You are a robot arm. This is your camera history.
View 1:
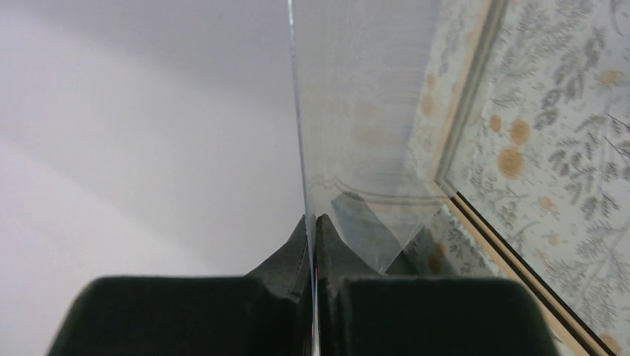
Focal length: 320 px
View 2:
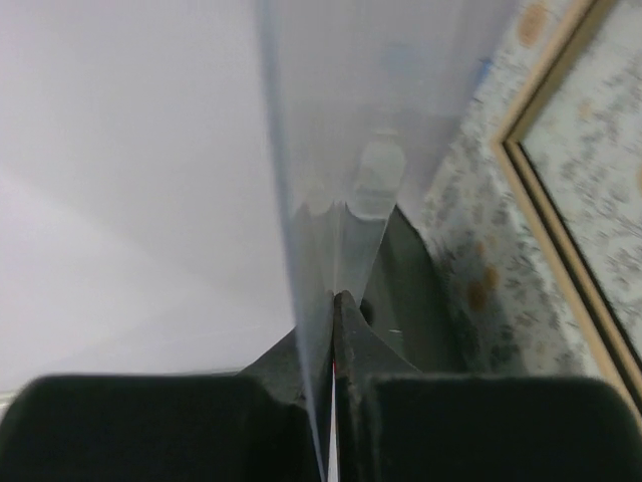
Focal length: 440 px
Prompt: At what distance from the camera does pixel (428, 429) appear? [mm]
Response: 31

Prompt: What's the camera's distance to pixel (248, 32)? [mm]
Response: 403

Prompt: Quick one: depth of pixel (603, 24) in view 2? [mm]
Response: 316

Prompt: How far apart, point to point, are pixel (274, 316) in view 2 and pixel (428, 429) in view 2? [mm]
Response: 862

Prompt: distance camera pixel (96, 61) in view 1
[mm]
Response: 449

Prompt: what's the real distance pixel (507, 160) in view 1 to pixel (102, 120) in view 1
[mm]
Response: 583

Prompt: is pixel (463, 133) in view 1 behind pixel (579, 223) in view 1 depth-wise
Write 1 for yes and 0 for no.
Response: 1

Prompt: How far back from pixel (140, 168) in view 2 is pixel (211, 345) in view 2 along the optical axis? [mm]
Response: 424

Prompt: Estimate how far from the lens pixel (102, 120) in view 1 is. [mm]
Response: 492

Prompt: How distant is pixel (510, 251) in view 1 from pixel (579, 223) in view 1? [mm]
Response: 99

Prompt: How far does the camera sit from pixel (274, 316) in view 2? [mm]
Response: 876

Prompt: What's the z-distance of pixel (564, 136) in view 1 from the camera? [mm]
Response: 327

